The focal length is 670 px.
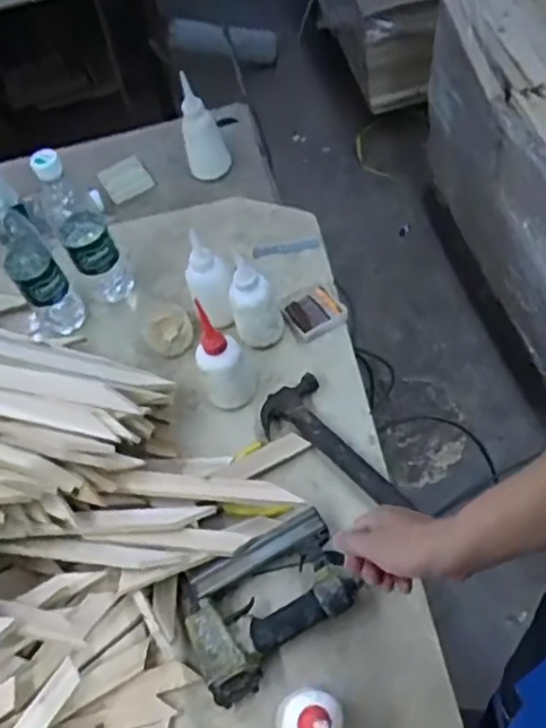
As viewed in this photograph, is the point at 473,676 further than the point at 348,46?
No

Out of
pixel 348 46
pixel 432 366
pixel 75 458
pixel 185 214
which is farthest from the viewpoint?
pixel 348 46

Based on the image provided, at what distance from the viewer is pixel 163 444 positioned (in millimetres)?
849

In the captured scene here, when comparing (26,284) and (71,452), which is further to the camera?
(26,284)

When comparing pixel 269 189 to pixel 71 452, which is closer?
pixel 71 452

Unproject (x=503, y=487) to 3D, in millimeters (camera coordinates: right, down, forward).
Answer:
(183, 98, 516)

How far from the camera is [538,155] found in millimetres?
1239

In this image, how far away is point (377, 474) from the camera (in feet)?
2.51

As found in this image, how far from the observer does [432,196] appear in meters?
2.17

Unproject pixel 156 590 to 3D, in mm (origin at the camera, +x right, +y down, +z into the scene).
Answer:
(-127, 248, 722)

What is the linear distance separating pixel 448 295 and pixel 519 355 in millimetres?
295

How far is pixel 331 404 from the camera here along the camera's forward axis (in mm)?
839

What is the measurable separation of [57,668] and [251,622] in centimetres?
20.1

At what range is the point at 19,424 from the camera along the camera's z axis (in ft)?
2.56

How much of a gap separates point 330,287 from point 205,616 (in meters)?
0.48

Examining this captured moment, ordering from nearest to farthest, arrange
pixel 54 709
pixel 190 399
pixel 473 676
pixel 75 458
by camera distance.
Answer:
pixel 54 709 < pixel 75 458 < pixel 190 399 < pixel 473 676

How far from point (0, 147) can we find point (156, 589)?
1.72m

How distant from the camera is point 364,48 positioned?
203.9cm

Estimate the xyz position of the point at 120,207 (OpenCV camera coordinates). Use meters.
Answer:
(-0.247, -0.252, 1.162)

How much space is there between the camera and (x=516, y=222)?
1.40 meters

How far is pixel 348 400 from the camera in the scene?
0.85m

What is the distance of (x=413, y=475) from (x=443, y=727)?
0.89 metres

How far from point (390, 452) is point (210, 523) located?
2.716 ft
